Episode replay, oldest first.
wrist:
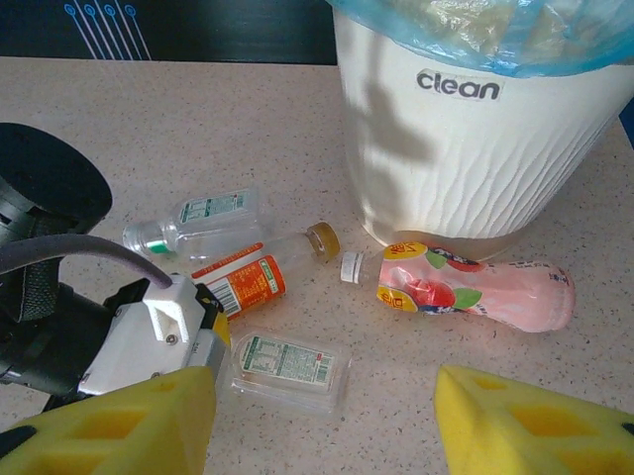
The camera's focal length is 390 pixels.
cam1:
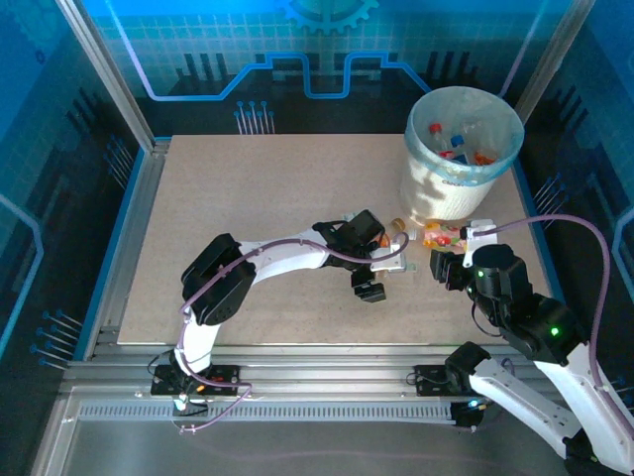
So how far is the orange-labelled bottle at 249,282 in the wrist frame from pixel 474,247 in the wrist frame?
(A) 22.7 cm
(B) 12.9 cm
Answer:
(A)
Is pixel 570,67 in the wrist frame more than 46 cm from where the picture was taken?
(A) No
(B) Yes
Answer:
(A)
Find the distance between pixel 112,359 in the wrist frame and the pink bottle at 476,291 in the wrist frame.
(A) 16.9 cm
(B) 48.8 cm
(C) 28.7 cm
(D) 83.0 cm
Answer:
(C)
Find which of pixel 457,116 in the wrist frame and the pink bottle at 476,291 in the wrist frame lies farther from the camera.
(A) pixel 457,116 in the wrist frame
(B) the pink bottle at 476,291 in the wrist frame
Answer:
(B)
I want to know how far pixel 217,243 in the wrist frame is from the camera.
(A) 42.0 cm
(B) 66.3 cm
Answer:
(A)
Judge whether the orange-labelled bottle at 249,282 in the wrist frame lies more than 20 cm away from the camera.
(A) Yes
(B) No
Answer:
(A)
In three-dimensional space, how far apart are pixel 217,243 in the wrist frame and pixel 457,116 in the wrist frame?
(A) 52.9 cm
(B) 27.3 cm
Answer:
(B)
